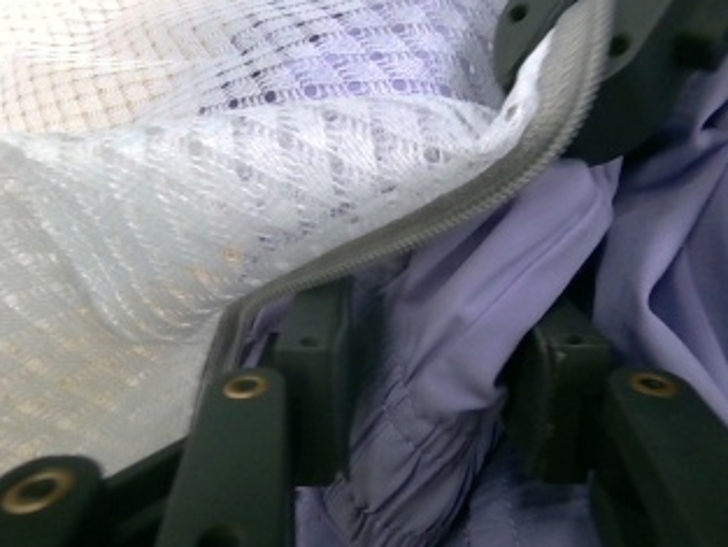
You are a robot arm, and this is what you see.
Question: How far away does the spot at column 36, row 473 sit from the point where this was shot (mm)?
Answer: about 57 millimetres

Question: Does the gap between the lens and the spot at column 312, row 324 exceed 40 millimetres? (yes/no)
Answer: yes

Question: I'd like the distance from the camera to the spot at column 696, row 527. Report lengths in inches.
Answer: about 1.8 inches

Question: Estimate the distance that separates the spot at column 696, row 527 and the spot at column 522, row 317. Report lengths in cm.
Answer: about 3.6 centimetres

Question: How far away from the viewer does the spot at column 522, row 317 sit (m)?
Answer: about 0.078 metres

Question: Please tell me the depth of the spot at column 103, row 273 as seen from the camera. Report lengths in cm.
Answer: about 9.3 centimetres

